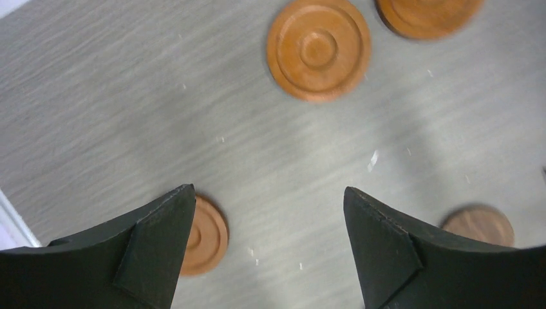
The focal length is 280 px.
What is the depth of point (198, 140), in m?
0.325
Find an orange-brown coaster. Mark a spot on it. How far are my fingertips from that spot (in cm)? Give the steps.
Where the fingertips would meet: at (268, 189), depth ≈ 14.9 cm
Orange-brown coaster: at (319, 42), depth ≈ 29.1 cm
Forward = object depth - fingertip depth = 29.1 - 14.9 = 14.2 cm
Right of the fingertips ≈ 5.2 cm
Down from the fingertips ≈ -13.8 cm
Straight-line distance = sqrt(forward^2 + right^2 + down^2) = sqrt(14.2^2 + 5.2^2 + (-13.8)^2) = 20.5 cm
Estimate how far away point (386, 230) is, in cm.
9.1
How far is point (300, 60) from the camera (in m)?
0.295
